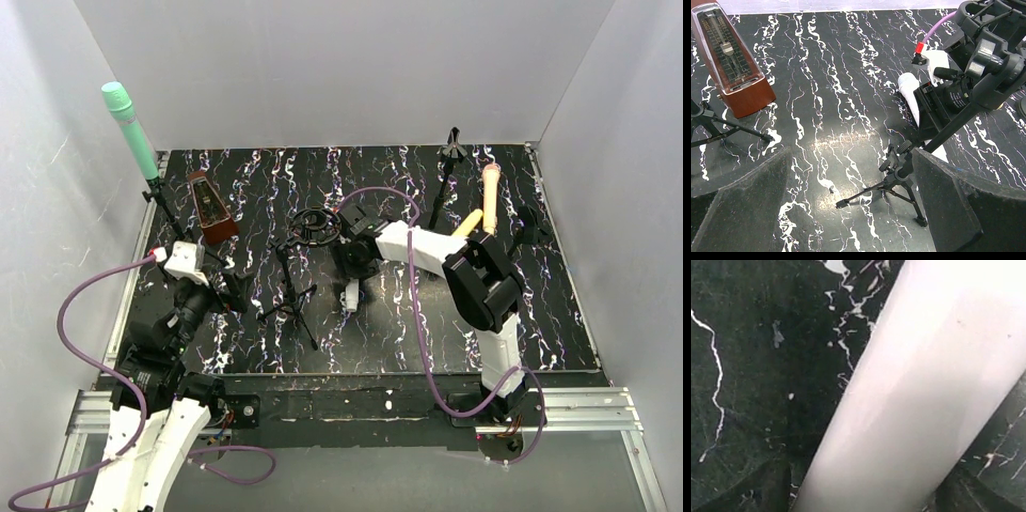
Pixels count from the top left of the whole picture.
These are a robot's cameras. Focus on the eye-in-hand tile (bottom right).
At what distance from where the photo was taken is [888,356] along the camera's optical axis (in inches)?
4.14

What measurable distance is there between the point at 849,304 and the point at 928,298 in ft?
0.12

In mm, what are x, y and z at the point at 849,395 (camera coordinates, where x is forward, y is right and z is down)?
(118, -2, 2)

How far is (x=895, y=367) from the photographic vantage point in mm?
105

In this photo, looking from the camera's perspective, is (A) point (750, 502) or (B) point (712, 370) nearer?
(A) point (750, 502)

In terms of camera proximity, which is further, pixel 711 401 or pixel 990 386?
pixel 711 401

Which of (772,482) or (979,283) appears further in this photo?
(772,482)

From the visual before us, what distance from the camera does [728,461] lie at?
0.535ft

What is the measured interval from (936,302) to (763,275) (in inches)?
2.17

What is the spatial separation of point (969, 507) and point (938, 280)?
0.156 ft

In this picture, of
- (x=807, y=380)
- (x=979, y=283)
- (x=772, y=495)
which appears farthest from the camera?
(x=807, y=380)

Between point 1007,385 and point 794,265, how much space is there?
0.06m

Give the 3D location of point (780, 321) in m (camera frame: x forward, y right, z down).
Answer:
(0.136, -0.022, -0.018)

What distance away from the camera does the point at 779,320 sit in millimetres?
136

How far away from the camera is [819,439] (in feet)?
0.50

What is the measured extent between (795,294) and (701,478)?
78mm

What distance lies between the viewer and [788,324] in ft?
0.45

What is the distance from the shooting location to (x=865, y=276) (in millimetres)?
126

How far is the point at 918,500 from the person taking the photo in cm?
12.8

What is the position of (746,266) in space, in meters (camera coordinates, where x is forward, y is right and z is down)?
(0.130, -0.030, -0.032)

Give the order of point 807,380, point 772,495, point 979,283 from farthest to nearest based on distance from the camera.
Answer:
point 807,380
point 772,495
point 979,283

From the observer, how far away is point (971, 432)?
0.12m

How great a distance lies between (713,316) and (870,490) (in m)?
0.07
